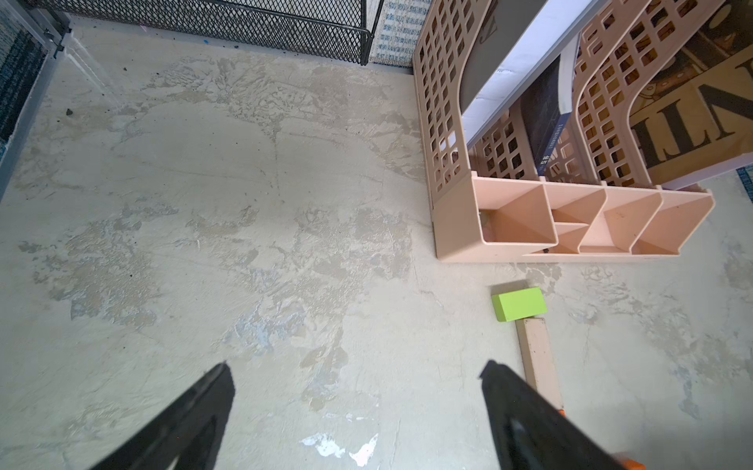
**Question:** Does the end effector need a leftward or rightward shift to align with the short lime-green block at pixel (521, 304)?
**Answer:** Right for the short lime-green block at pixel (521, 304).

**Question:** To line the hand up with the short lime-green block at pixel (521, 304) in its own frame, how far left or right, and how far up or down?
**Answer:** It's 18.6 cm right and 12.9 cm down in the gripper's frame.

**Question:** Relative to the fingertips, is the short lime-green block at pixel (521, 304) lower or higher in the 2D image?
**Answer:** The short lime-green block at pixel (521, 304) is higher in the 2D image.

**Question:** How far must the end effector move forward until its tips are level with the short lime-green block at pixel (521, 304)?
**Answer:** 18.0 cm ahead.

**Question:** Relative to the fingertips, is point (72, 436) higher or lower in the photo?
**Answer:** In the photo, point (72, 436) appears lower than the fingertips.

